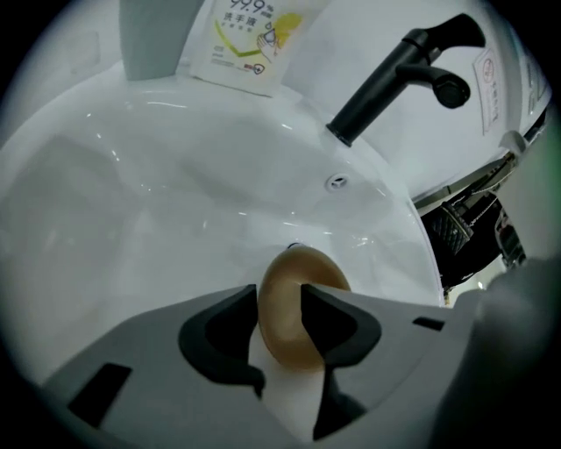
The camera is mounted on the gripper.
1. Work out whether the spot at (380, 144) or the spot at (209, 281) is the more distant one.
spot at (380, 144)
2. Work out whether the spot at (180, 263) or the spot at (246, 252) is the more distant one.
spot at (246, 252)
3. Quick check: how far is the spot at (351, 110) from the spot at (219, 262)? Answer in cm. Leave out the unit.
24.1
4. I need the actual distance from the spot at (191, 282) to the spot at (246, 252), not the on-screen one. Answer in cm. Leave out the unit.
7.5
5. Quick one: depth of the spot at (219, 262)? Answer in cm. Leave out the unit.
14.5
6. How far from the spot at (180, 263) is the spot at (209, 281)? Answer in cm. Leave out the unit.
4.0
7. how far away is the spot at (351, 110) from the camera in this shot
Answer in cm. Leave out the unit.
11.9
8. distance camera the spot at (191, 282)
Answer in cm. Leave out the unit.
12.4
